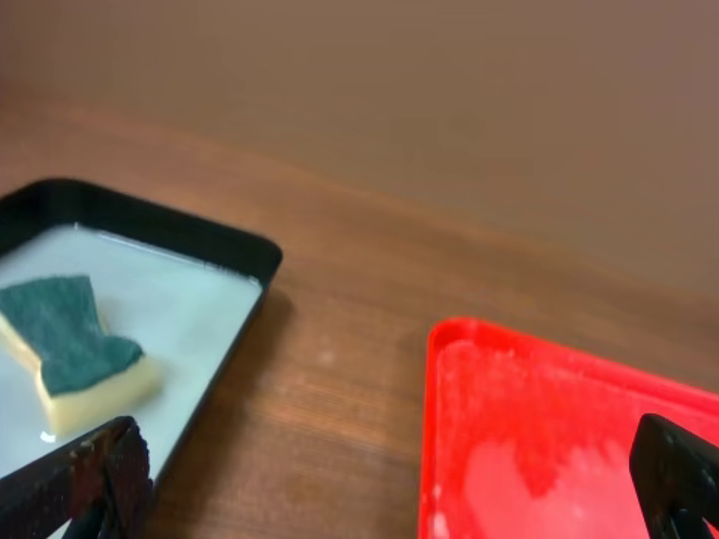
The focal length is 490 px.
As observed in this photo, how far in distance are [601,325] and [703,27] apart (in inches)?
12.34

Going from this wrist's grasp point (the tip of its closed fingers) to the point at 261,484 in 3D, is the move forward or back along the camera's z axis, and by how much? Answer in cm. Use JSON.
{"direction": "forward", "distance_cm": 16.2}

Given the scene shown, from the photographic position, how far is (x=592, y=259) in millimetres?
611

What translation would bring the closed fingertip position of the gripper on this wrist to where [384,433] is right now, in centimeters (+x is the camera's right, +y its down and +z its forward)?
(1.1, 6.9, 20.9)

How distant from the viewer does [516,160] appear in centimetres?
56.1

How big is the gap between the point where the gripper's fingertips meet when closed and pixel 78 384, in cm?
20.7

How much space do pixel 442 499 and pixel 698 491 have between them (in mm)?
223

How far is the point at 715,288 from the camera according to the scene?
60.4 cm

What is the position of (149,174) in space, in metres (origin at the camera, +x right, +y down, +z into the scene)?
(-0.211, -0.096, 0.502)

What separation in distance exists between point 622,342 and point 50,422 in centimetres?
47.1

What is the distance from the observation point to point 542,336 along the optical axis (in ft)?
1.45

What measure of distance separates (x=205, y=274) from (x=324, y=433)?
0.528 feet

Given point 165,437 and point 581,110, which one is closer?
point 165,437

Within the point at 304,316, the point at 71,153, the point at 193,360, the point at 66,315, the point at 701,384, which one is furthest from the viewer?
the point at 71,153

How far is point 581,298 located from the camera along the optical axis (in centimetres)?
52.4

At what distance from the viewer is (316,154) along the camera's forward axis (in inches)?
23.61

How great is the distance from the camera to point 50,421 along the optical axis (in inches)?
9.80

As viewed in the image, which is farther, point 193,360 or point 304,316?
point 304,316

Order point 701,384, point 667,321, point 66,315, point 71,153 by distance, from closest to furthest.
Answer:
point 66,315 → point 701,384 → point 71,153 → point 667,321

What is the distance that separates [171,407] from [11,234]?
7.17 inches

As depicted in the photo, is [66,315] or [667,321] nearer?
[66,315]

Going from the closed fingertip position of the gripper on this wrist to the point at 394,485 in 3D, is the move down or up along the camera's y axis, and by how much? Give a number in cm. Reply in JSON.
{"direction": "down", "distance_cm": 8.9}

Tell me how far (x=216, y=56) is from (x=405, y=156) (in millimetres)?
242

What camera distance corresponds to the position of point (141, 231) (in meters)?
0.39

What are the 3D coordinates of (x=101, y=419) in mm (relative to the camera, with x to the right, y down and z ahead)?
(-132, 77, 257)

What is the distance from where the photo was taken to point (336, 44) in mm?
529

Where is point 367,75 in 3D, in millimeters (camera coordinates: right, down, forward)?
(10, -216, 541)
